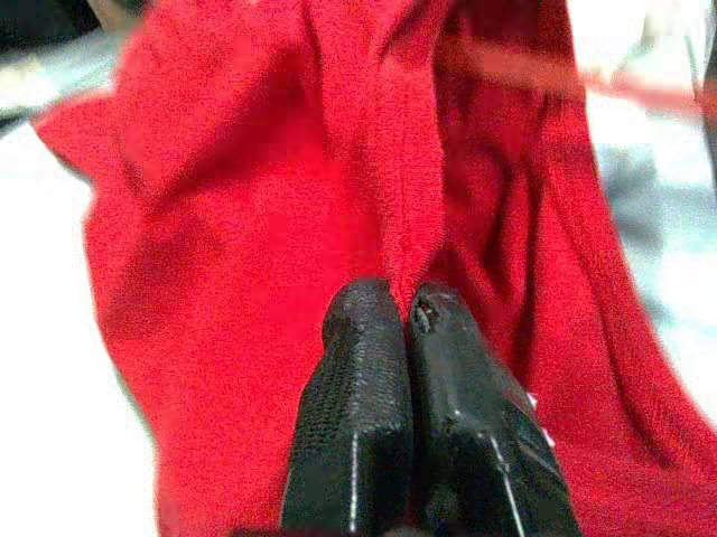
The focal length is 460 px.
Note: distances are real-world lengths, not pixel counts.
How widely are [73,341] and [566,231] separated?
0.695 feet

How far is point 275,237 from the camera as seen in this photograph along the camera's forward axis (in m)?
0.14

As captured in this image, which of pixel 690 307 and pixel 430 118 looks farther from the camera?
pixel 690 307

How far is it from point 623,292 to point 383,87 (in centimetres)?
10.3

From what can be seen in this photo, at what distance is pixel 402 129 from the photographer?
0.10 metres

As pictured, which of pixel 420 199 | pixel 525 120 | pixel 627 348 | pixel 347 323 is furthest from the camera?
pixel 525 120

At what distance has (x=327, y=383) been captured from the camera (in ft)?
0.21

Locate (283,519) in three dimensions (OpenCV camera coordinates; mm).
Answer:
(-9, 29, 53)

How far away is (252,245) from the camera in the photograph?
142mm

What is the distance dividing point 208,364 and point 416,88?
0.10 m

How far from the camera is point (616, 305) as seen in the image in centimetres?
14.5

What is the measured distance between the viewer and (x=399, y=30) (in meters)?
0.12

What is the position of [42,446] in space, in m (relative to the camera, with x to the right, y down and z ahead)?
(-0.117, 0.066, 0.167)

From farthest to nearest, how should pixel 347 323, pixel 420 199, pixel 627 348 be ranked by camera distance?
pixel 627 348 > pixel 420 199 > pixel 347 323

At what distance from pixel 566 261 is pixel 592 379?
0.133 feet

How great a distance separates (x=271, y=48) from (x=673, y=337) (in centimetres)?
15.8

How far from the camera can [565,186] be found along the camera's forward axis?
164mm

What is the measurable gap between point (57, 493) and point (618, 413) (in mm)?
178

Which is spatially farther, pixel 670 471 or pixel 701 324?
pixel 701 324

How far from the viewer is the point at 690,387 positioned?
12.5 centimetres

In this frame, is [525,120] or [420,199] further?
[525,120]

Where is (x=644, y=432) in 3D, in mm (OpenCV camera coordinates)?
(77, 44, 120)

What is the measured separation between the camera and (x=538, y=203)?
163 millimetres
